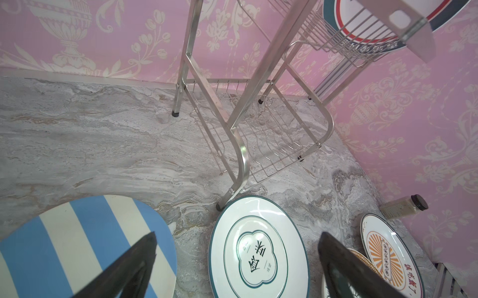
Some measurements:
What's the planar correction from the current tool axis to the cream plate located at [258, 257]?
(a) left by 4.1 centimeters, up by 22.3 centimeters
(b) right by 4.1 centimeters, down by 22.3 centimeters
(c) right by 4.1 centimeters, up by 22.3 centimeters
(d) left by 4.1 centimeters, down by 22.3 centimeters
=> b
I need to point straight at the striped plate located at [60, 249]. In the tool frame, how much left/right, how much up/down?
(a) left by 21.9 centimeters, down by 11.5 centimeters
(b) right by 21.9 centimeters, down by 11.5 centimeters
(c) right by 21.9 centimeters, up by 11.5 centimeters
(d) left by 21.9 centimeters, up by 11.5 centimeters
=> a
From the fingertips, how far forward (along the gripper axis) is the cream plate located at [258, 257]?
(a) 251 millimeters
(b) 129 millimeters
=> b
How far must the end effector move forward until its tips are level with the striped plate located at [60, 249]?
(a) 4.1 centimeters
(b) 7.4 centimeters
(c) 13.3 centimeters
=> b
